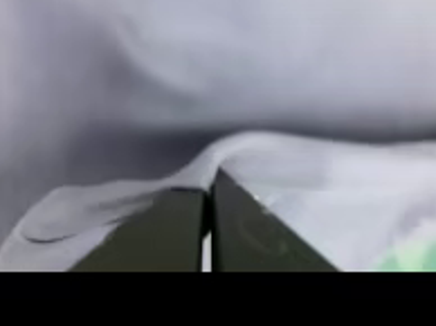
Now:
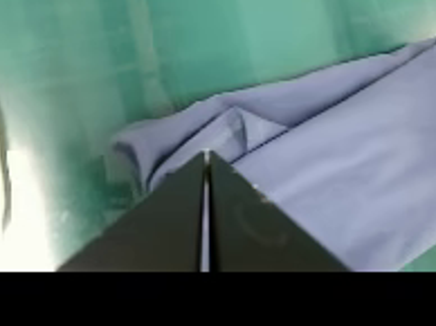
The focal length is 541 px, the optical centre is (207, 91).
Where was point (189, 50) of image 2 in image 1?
out of view
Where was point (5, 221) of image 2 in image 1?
out of view
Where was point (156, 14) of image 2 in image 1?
out of view
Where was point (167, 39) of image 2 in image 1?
out of view
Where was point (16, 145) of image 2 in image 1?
out of view
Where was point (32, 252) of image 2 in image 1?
out of view
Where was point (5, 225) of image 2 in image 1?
out of view
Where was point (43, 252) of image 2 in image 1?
out of view
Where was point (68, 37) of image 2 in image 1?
out of view
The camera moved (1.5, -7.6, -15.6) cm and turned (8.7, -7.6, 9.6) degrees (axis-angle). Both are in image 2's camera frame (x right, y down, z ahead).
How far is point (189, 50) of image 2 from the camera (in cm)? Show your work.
In image 1: out of view, so can't triangulate
Depth by eye: about 50.7 cm
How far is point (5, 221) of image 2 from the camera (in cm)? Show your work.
In image 1: out of view, so can't triangulate
Depth by eye: about 44.2 cm
